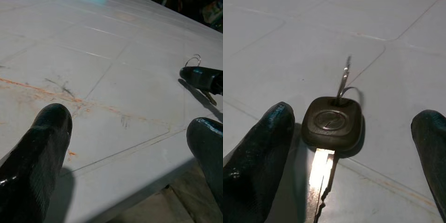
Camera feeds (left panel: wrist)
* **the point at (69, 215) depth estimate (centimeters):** 11
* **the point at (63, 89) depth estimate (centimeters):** 20
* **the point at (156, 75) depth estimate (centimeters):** 28
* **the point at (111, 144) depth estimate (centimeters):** 16
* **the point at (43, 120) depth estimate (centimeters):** 8
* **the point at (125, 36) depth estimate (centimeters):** 37
